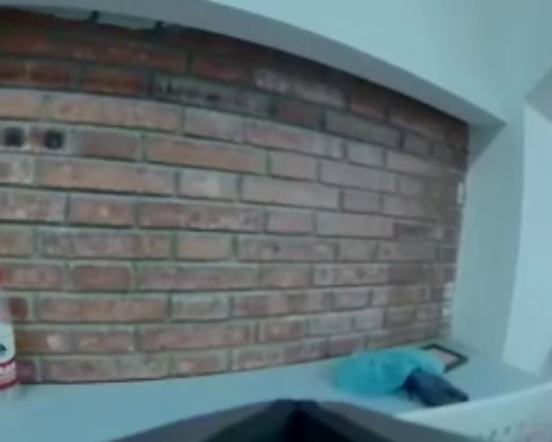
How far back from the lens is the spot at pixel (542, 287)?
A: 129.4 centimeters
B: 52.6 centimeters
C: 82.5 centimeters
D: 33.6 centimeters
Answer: C: 82.5 centimeters
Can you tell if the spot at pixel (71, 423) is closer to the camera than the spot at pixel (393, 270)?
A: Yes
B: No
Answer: A: Yes
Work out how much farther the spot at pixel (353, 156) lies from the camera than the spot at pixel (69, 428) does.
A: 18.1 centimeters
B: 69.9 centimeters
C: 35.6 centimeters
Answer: C: 35.6 centimeters
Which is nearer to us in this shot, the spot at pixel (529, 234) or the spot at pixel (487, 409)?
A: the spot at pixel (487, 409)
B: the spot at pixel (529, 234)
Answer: A: the spot at pixel (487, 409)
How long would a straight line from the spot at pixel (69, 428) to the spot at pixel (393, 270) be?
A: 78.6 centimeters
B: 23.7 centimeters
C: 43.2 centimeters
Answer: A: 78.6 centimeters
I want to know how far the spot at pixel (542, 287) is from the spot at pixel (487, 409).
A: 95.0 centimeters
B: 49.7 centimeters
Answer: A: 95.0 centimeters
